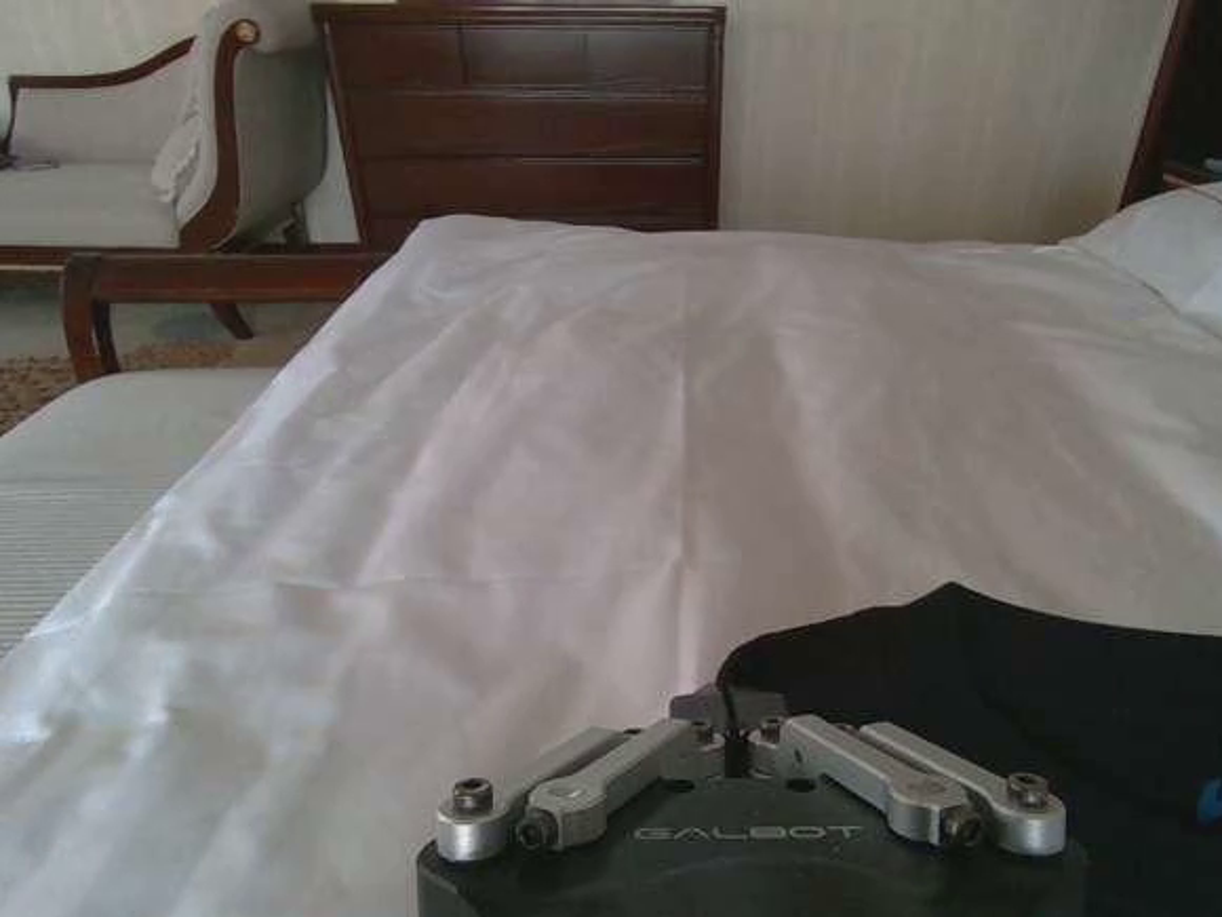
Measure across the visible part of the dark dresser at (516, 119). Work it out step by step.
Actual size: about 111.4 cm
Edges: (342, 126), (719, 111)
Apparent size = sqrt((719 - 342)^2 + (126 - 111)^2) = 377 px
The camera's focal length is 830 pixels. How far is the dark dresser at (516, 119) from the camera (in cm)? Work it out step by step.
Depth = focal length * actual size / apparent size = 830 * 111.4 / 377 = 245.3 cm
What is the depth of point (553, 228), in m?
1.204
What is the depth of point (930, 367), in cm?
79.9
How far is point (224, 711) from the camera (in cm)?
42.8
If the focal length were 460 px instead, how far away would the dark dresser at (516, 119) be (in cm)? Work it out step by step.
Depth = focal length * actual size / apparent size = 460 * 111.4 / 377 = 135.9 cm
